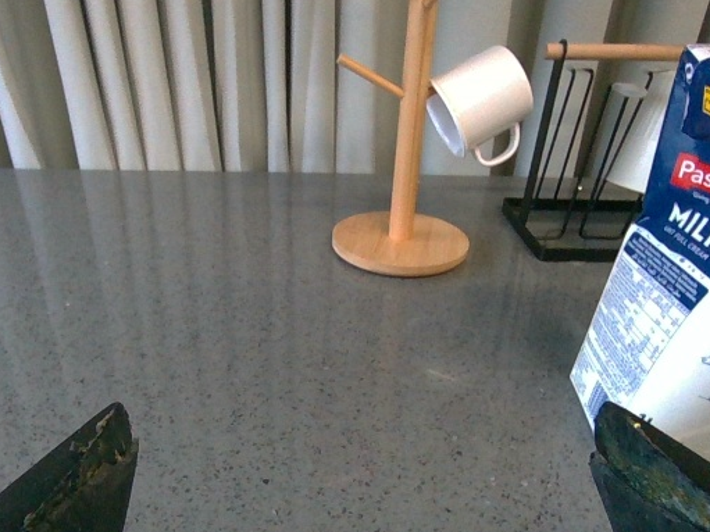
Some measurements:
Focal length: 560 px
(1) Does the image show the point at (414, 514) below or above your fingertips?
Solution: Below
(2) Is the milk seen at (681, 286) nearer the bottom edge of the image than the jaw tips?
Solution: No
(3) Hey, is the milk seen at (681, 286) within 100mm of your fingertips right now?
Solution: No
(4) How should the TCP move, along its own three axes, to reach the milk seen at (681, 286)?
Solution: Right by 168mm / down by 56mm / forward by 147mm
